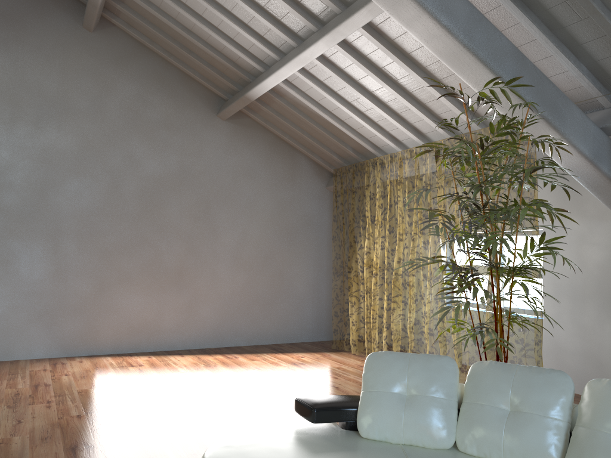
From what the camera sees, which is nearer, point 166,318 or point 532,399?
point 532,399

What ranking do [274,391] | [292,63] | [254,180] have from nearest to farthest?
1. [274,391]
2. [292,63]
3. [254,180]

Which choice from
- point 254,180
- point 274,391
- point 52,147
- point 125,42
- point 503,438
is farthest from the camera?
point 254,180

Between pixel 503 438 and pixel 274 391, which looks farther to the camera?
pixel 274 391

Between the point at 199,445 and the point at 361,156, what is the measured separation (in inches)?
183

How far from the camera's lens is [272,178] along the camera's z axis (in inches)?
308

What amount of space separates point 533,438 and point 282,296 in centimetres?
575

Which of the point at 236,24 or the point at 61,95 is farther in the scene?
the point at 61,95

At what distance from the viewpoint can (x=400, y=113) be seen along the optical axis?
19.2 feet

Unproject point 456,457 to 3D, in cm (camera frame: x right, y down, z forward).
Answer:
(68, 103, 238)

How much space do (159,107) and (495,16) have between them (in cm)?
459

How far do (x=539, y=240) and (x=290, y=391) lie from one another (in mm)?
2766

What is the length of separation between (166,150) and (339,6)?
11.3ft

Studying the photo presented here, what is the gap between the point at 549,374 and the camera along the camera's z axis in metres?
2.35

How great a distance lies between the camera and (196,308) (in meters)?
7.23

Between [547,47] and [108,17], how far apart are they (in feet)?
16.9

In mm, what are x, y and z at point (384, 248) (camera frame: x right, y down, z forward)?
(2517, 617, 16849)

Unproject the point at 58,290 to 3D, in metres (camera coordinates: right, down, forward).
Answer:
(-3.01, 0.75, 6.45)

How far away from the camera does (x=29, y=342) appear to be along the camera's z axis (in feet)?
20.6

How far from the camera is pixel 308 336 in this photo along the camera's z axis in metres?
8.00

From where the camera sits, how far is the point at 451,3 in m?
3.55

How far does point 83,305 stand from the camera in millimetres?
6574

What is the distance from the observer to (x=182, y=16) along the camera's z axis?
5.97m
